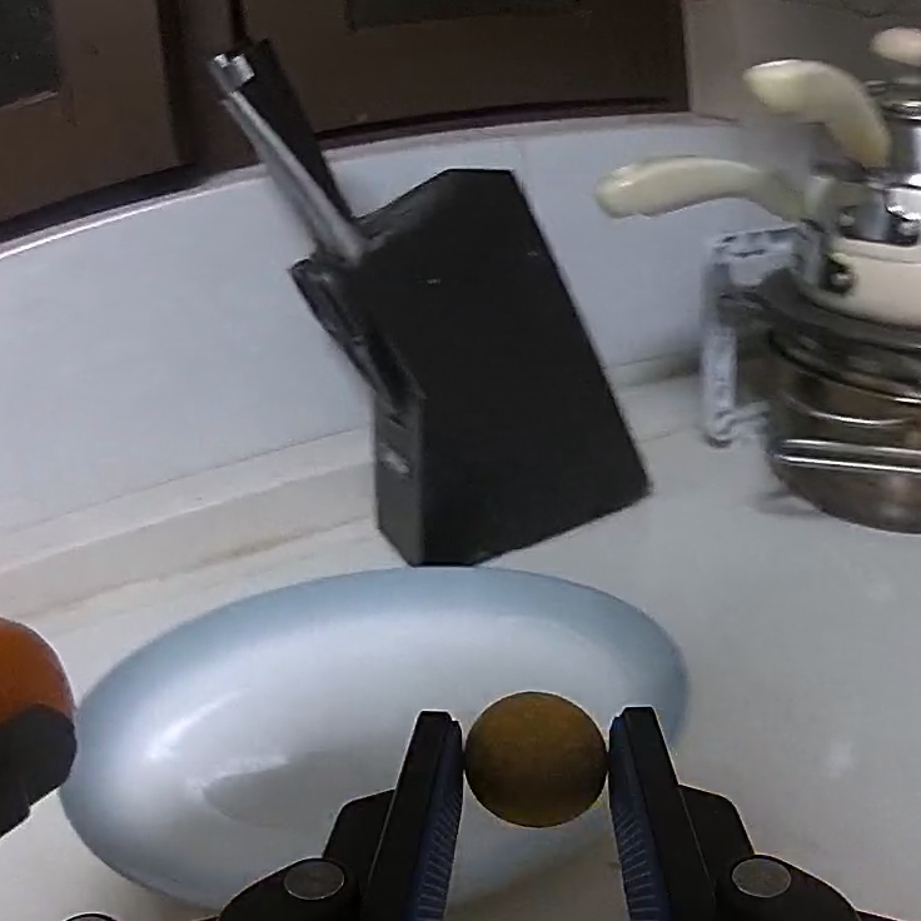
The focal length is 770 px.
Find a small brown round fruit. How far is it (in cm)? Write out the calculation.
Pixel: (532, 750)
Edges: (535, 692), (535, 826)
Apparent size = 826 - 692 = 134 px
Real size ≈ 2.2 cm
Depth = focal length * real size / apparent size = 770 * 2.2 / 134 = 12.6 cm
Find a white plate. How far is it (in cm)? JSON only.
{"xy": [225, 743], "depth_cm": 35.4}
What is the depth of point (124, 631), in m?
0.449
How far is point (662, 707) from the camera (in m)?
0.333
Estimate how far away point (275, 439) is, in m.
0.506
